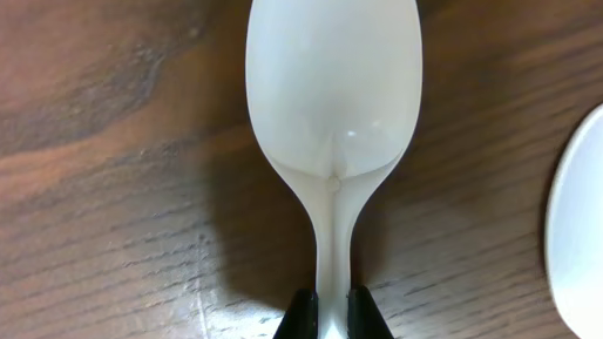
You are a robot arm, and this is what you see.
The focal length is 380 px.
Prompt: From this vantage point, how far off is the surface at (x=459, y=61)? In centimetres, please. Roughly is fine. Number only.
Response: 8

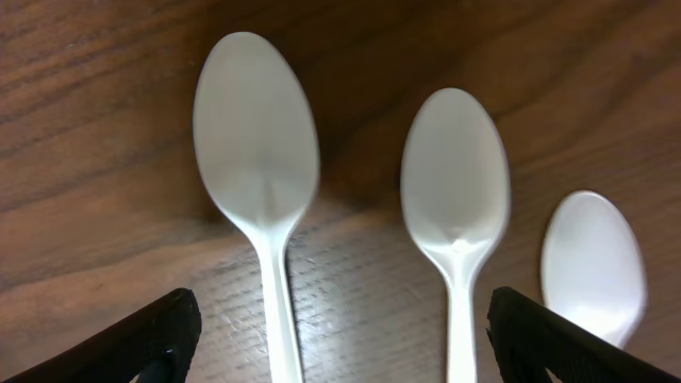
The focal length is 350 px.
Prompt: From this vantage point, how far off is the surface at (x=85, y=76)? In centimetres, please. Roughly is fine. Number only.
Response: 11

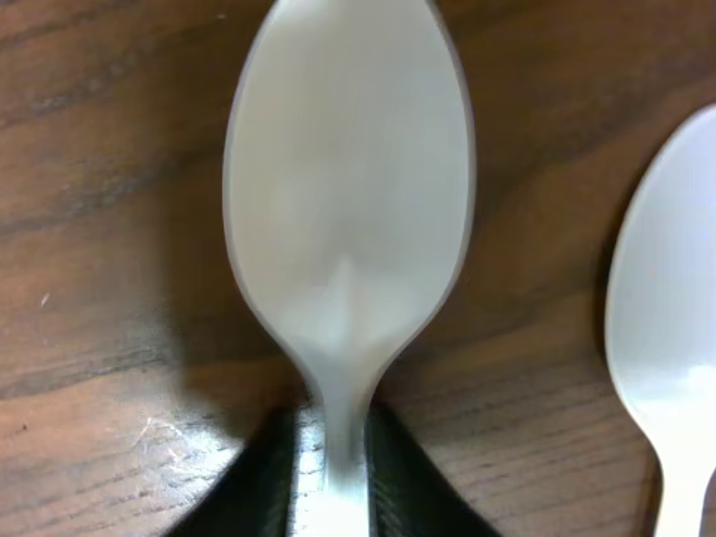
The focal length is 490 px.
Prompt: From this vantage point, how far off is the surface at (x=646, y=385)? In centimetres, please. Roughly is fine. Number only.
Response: 10

